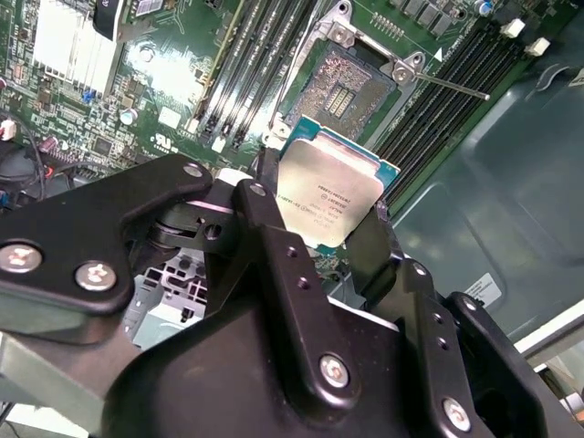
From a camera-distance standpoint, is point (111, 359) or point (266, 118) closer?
point (111, 359)

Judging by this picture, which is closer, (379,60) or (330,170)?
(330,170)

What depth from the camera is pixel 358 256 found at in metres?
0.147

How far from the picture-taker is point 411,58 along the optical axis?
0.731 ft

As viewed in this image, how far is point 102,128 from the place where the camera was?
0.836 ft

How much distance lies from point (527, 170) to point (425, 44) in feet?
0.314

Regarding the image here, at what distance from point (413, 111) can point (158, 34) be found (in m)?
0.170

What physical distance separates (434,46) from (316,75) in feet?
0.244

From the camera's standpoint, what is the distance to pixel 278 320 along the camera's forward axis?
69 millimetres

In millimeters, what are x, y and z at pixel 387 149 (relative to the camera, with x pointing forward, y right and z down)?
(257, 69, -48)

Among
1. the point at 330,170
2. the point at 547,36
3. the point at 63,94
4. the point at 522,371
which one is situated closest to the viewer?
the point at 522,371

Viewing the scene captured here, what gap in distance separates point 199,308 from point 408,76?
0.207 meters

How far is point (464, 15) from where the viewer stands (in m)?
0.209

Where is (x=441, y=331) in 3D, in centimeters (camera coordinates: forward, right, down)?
(8.9, 3.7, 2.8)

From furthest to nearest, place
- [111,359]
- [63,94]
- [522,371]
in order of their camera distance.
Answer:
[63,94] → [522,371] → [111,359]

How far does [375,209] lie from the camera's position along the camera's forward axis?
148 mm

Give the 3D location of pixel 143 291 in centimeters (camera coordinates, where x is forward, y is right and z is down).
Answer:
(30.0, -12.3, 6.2)

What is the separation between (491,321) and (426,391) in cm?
5.3

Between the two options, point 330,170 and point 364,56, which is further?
point 364,56

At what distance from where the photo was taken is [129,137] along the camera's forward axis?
0.849 feet

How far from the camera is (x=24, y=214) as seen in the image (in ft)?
0.210

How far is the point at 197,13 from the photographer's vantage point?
0.213 meters

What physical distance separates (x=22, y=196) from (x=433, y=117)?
0.296 meters
